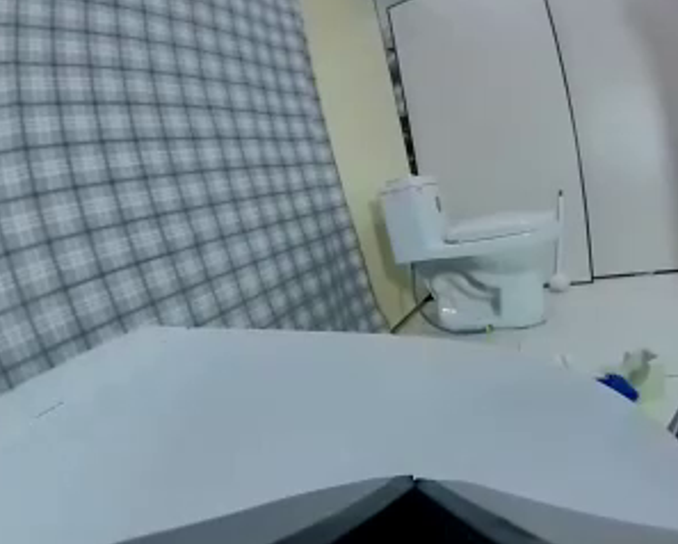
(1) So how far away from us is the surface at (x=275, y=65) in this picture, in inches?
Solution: 41 inches
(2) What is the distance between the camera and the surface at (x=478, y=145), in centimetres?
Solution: 168 centimetres
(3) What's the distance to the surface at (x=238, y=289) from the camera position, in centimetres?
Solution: 85 centimetres
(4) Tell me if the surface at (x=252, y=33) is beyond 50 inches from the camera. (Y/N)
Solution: N
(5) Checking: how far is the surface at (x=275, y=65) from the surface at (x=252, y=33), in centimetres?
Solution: 12 centimetres
